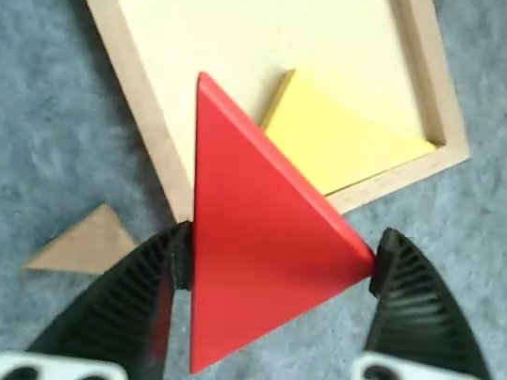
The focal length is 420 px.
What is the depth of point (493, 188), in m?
0.191
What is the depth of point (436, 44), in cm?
16.7
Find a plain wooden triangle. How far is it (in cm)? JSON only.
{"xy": [99, 241], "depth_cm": 15.0}
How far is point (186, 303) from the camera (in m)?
0.169
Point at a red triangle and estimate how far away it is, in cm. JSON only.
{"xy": [277, 252], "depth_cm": 10.8}
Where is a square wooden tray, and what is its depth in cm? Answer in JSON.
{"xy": [244, 6], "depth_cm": 15.7}
